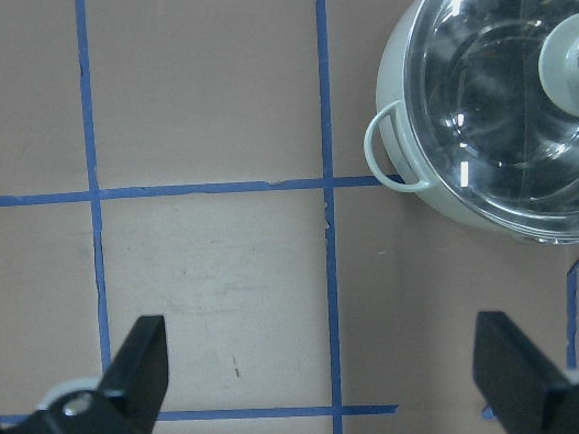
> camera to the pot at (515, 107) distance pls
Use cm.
It's roughly 44.3 cm from the lens.
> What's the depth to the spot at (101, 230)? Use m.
Maybe 0.522 m.
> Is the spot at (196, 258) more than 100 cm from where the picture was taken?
No.
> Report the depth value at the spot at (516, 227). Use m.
Looks like 0.372 m.
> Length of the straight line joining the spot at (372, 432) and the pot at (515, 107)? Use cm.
It comes to 34.6 cm.
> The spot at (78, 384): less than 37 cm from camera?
No.
